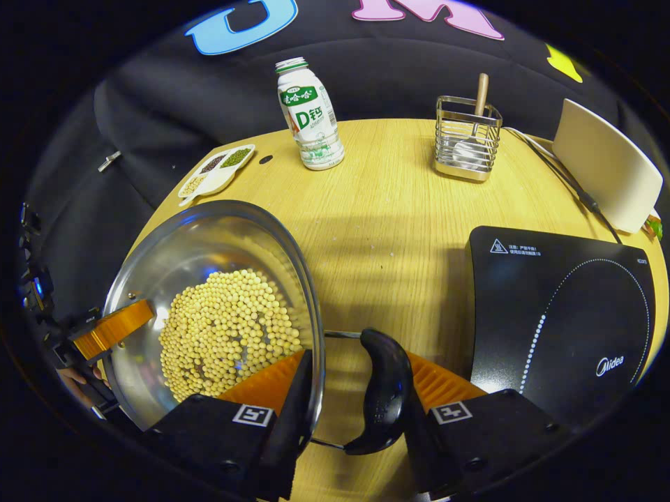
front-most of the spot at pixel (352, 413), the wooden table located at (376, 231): spot at pixel (352, 413)
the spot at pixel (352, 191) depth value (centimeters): 26.3
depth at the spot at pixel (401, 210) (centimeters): 22.7
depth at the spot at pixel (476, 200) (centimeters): 21.3
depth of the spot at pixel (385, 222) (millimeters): 222
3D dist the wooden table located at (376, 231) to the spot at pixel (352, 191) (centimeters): 7.8
